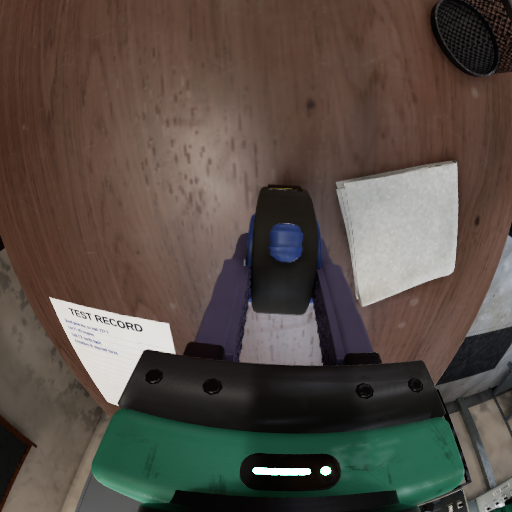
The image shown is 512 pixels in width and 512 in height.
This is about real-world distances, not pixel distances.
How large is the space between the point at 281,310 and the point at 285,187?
76 mm

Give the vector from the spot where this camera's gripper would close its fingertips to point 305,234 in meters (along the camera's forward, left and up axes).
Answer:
(-0.049, -0.007, 0.004)

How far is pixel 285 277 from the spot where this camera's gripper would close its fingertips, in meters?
0.050

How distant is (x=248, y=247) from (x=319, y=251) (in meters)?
0.036

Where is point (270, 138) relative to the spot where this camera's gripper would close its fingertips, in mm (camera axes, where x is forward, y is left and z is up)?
(15, 6, 85)

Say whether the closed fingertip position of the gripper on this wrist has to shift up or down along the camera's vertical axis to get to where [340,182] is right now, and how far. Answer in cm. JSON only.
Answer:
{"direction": "up", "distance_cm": 5.3}

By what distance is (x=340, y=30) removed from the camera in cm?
13.3

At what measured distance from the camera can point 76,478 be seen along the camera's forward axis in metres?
1.120

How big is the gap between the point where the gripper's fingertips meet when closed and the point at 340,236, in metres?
0.076

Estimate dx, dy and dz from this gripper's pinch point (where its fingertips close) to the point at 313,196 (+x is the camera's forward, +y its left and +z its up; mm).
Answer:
(34, -30, 43)

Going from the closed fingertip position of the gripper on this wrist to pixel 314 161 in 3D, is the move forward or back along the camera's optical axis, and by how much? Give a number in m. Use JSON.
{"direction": "forward", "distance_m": 0.020}

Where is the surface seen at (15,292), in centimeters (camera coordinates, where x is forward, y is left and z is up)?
(107.9, 152.7, -23.2)

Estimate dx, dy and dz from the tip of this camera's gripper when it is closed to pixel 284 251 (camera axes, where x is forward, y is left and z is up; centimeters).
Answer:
(-5.4, 0.4, -0.4)

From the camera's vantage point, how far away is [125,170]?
0.200 m

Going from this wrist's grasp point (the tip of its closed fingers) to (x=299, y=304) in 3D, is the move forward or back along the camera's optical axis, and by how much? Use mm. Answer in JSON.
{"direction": "back", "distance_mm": 37}

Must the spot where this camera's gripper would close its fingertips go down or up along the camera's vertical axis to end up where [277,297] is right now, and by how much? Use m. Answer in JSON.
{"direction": "down", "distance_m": 0.027}

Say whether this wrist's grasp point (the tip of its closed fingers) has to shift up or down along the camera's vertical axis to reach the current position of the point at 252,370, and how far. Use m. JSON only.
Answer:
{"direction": "down", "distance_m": 0.035}

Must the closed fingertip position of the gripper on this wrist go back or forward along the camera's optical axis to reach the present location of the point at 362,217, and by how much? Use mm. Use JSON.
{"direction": "forward", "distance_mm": 32}

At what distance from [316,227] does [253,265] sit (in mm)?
36

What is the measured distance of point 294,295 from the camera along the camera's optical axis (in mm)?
125
